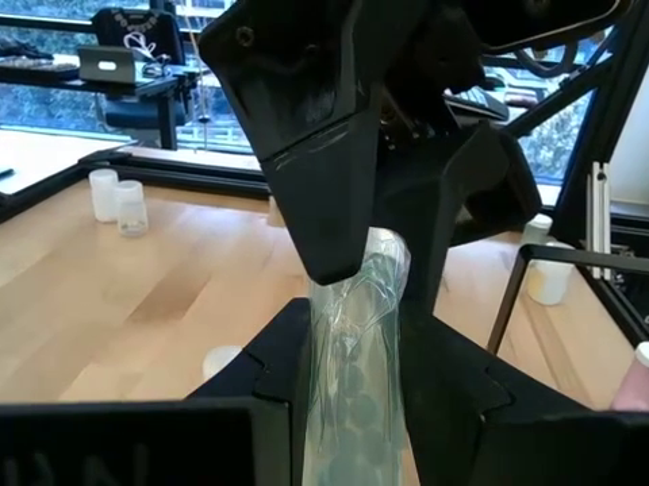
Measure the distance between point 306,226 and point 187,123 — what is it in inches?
109.02

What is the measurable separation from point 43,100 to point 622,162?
4.163 meters

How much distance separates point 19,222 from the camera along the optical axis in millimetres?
550

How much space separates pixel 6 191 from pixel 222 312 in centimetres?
37.7

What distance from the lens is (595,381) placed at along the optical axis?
374mm

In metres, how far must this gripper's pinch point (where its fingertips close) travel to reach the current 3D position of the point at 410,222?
0.041

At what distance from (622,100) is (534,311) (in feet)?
0.969

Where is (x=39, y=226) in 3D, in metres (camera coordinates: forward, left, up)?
(0.543, 0.358, 0.021)

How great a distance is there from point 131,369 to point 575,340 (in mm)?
405

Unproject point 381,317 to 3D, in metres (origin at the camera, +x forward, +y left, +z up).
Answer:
(0.102, -0.013, -0.018)

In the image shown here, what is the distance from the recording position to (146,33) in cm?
269.5

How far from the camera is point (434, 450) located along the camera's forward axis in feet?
0.245

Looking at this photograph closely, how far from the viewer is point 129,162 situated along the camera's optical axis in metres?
0.725

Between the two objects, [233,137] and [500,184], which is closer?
[500,184]

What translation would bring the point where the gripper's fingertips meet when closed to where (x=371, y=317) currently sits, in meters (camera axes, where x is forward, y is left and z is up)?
(-0.008, -0.002, 0.003)

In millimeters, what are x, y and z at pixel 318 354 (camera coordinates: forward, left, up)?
(76, 1, -19)

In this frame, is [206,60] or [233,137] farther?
[233,137]

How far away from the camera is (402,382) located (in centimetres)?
9.3

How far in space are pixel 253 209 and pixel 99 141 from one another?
316.5cm

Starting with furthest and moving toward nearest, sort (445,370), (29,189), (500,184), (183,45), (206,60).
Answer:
(183,45), (29,189), (500,184), (206,60), (445,370)

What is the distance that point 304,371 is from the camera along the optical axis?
2.69 inches

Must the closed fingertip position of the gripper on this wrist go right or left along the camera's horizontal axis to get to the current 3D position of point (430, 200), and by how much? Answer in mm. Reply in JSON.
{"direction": "right", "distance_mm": 24}

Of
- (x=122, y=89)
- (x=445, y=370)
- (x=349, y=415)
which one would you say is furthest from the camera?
(x=122, y=89)

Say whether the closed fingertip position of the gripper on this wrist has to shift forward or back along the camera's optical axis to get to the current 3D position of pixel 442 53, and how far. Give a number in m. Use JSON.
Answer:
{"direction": "forward", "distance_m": 0.039}

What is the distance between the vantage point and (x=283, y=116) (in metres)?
0.117

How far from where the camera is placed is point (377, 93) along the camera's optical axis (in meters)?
0.112

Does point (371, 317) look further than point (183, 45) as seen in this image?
No
